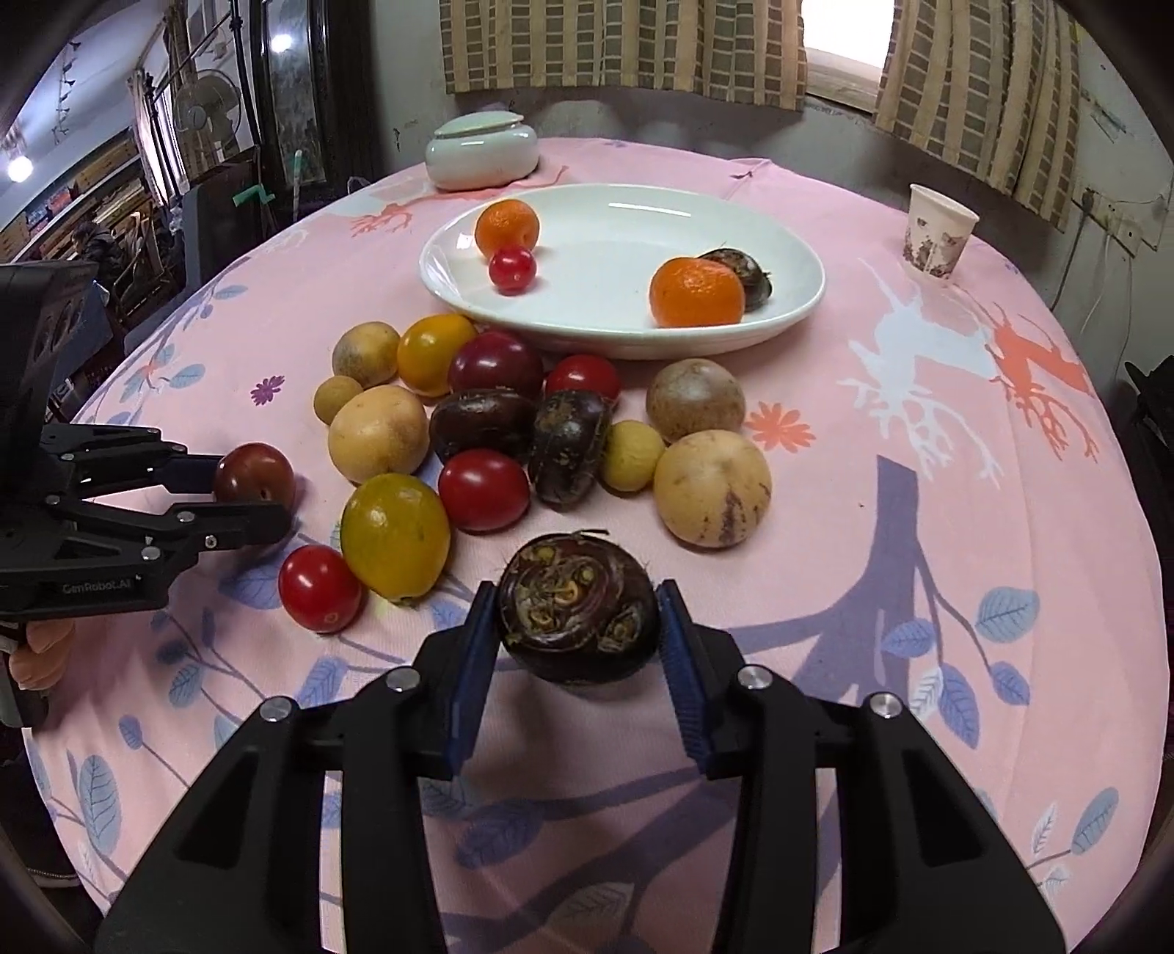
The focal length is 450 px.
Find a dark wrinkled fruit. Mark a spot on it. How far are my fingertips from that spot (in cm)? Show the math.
Where the fingertips would meet: at (585, 604), depth: about 12.9 cm
Dark wrinkled fruit: at (577, 601), depth: about 10.5 cm
Ahead = object depth - fingertip depth = 10.5 - 12.9 = -2.4 cm
Right of the fingertips: about -0.2 cm
Down from the fingertips: about -0.7 cm
Distance = sqrt(ahead^2 + right^2 + down^2) = sqrt((-2.4)^2 + (-0.2)^2 + (-0.7)^2) = 2.5 cm
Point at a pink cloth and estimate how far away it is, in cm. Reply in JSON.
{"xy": [952, 548], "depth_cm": 14.5}
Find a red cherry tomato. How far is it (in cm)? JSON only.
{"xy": [320, 591], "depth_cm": 12.6}
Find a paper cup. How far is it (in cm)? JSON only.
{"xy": [935, 260], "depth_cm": 27.4}
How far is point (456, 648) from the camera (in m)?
0.088
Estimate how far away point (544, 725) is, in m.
0.121
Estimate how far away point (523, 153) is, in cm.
41.8
